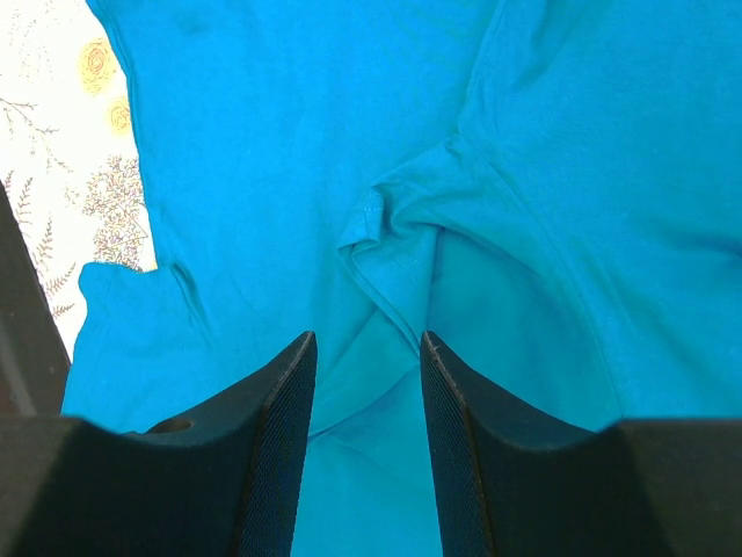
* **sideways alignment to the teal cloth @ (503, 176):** 63mm to the right.
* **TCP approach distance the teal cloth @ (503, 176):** 93mm.
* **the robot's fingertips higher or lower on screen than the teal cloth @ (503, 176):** Lower.
